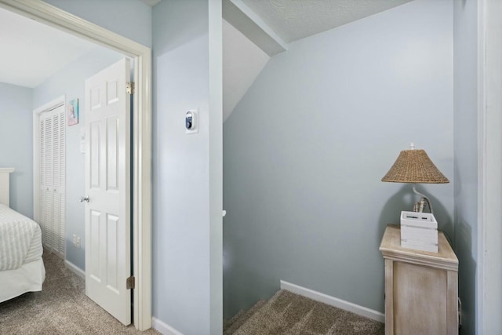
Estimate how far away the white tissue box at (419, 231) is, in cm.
125.3
